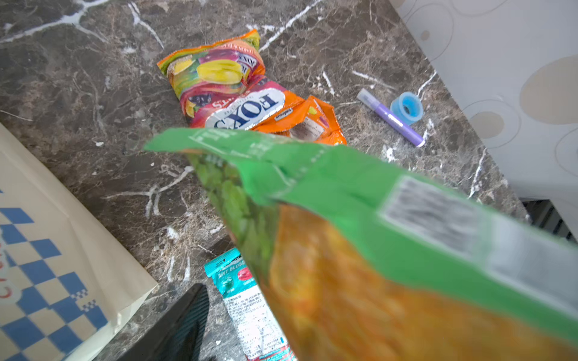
To line up with the blue tape roll seen at x=406, y=107, the gripper must shift right.
Counting only the direction the gripper points, the blue tape roll seen at x=406, y=107 is ahead of the jaw tips by 289 mm.
Aligning the claw with the purple pen seen at x=368, y=99 in the gripper frame takes 130 mm right and 49 mm up.
The lateral shift required before the jaws line up with the checkered paper bag seen at x=75, y=285 is 125 mm left.
The axial distance from the jaws to the purple pen seen at x=368, y=99 is 279 mm.
The checkered paper bag seen at x=75, y=285 lies ahead of the gripper tips, along the gripper axis, by 18 mm.
